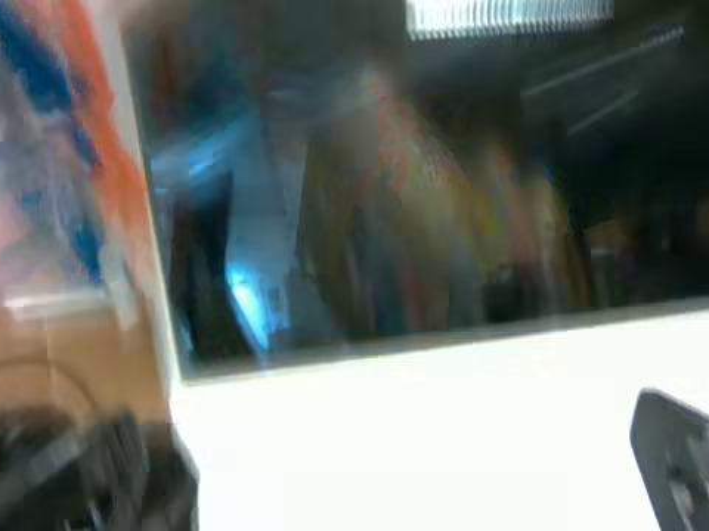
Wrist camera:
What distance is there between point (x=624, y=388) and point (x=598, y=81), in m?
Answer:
0.519m
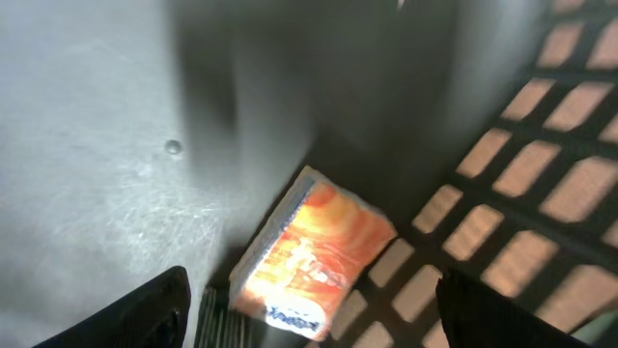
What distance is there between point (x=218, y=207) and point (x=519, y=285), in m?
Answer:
0.132m
